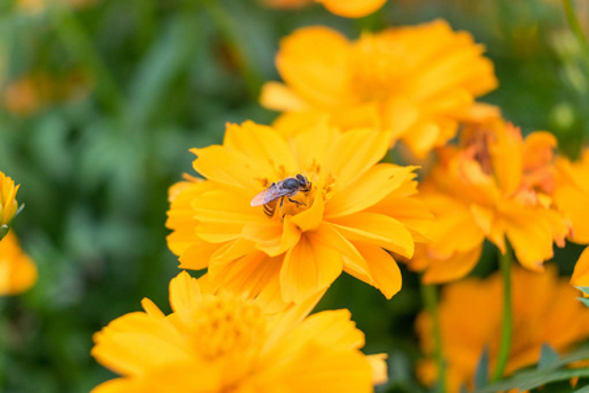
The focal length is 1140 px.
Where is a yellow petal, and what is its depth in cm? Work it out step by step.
Pixel: (138, 345)
Endpoints: (92, 349), (187, 349)
Size in pixels = 187 - 92 = 95 px
True size ≈ 1.5 cm
Depth = focal length × true size / size in pixels = 1140 × 1.5 / 95 = 18.0 cm
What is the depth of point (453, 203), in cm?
25.3
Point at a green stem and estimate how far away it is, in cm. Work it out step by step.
Pixel: (505, 313)
Endpoints: (499, 379), (508, 245)
Size in pixels = √((508 - 499)² + (379 - 245)²) = 134 px
True size ≈ 2.8 cm
Depth = focal length × true size / size in pixels = 1140 × 2.8 / 134 = 23.8 cm
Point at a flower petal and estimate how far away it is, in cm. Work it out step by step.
Pixel: (368, 189)
Endpoints: (325, 214), (414, 167)
Size in pixels = √((414 - 325)² + (214 - 167)²) = 101 px
True size ≈ 2.0 cm
Depth = focal length × true size / size in pixels = 1140 × 2.0 / 101 = 22.6 cm
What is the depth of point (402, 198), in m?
0.222
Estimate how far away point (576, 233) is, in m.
0.224
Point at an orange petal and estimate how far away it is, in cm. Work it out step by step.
Pixel: (376, 232)
Endpoints: (331, 219), (414, 245)
Size in pixels = √((414 - 331)² + (245 - 219)²) = 87 px
True size ≈ 1.6 cm
Depth = focal length × true size / size in pixels = 1140 × 1.6 / 87 = 21.0 cm
